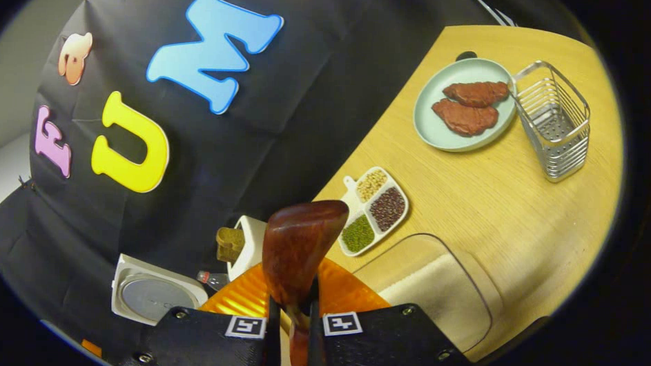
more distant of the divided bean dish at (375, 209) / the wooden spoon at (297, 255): the divided bean dish
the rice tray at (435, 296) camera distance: 0.223 m
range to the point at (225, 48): 0.444 m
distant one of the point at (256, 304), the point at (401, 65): the point at (401, 65)
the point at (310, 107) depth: 0.568 m
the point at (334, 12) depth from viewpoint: 0.435 m
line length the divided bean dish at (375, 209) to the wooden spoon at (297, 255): 0.341 m
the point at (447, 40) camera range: 0.403 m
